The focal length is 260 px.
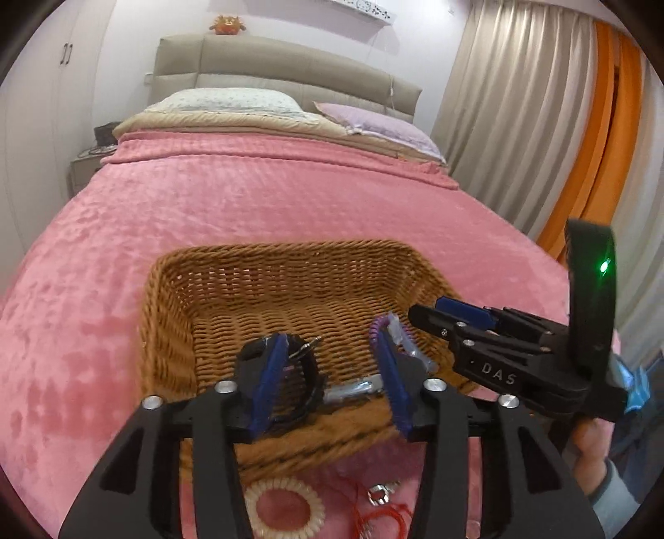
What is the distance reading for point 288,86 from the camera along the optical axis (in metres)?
1.218

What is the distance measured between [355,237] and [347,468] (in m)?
0.349

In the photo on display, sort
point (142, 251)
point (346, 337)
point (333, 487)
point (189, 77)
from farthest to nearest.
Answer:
point (189, 77) > point (142, 251) > point (346, 337) > point (333, 487)

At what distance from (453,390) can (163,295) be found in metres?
0.200

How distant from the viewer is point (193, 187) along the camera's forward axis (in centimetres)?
45.8

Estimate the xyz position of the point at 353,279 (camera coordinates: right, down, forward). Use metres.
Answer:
(0.024, 0.006, 0.288)

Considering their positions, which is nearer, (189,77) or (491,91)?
(189,77)

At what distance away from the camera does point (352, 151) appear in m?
1.042

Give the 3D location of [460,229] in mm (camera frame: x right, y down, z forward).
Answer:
(365, -129, 658)

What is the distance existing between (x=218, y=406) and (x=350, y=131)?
1.199m

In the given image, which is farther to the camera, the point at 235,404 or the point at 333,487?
the point at 333,487

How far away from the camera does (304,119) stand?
37.55 inches

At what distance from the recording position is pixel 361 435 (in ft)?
0.402

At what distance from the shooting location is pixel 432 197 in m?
0.854

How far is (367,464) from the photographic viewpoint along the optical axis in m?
0.153

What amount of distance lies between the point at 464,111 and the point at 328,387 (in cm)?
241.9

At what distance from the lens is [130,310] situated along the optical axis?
7.74 inches

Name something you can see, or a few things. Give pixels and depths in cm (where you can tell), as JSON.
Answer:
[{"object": "wicker basket", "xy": [291, 249], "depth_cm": 24.2}, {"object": "black watch band", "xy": [303, 373]}, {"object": "clear blue hair clip", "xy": [409, 346]}, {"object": "silver hair clip", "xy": [353, 388], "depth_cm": 18.0}, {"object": "cream coil hair tie", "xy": [284, 512]}, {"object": "purple coil hair tie", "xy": [376, 328]}]
